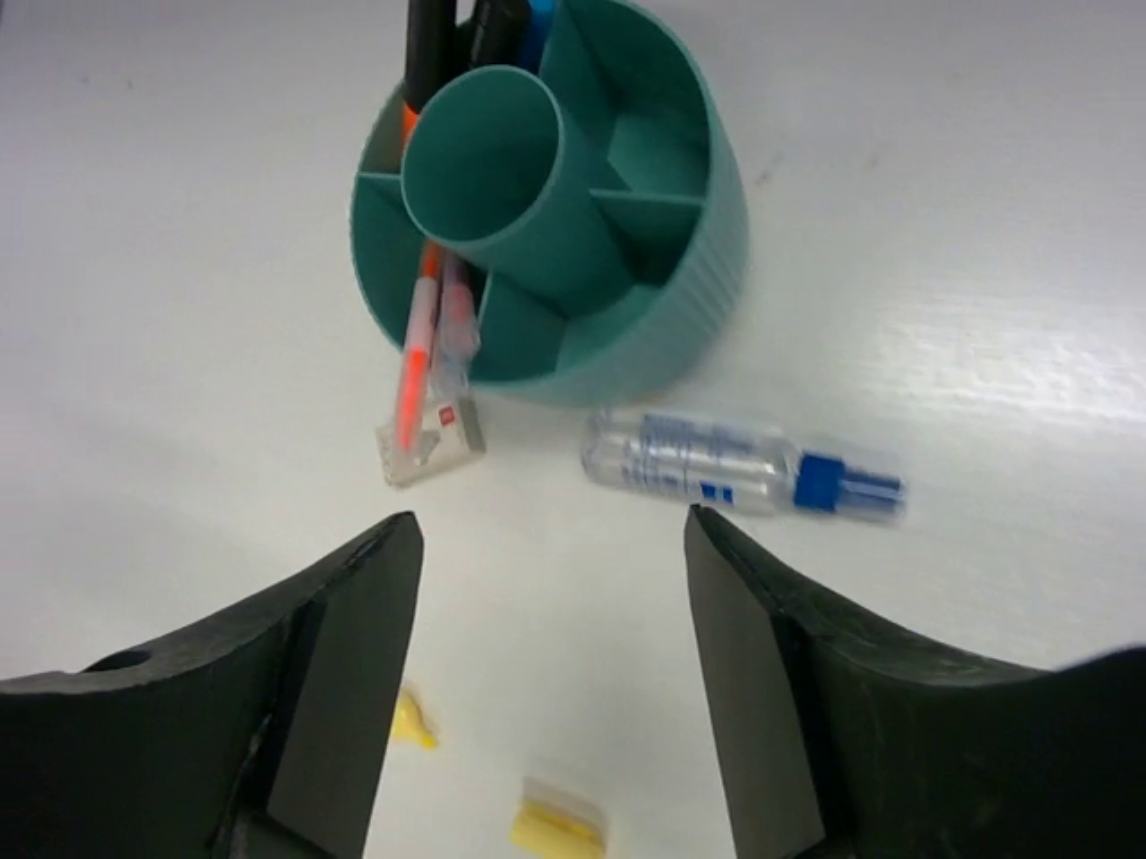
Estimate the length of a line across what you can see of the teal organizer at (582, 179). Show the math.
True size: about 13.3 cm
Edges: (469, 73), (646, 392)
Size in pixels = sqrt((646 - 469)^2 + (392 - 73)^2) = 365 px
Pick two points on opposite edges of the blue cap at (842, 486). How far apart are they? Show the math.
True size: about 3.9 cm
Edges: (798, 479), (904, 497)
Size in pixels = sqrt((904 - 798)^2 + (497 - 479)^2) = 108 px
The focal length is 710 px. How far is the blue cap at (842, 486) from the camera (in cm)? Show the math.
Distance from the camera = focal length * true size / size in pixels = 710 * 3.9 / 108 = 25.6 cm
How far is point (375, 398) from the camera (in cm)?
38.7
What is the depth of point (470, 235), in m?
0.262
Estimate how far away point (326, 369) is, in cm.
40.2
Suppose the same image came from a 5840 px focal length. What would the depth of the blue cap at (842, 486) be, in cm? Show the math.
Distance from the camera = focal length * true size / size in pixels = 5840 * 3.9 / 108 = 210.9 cm
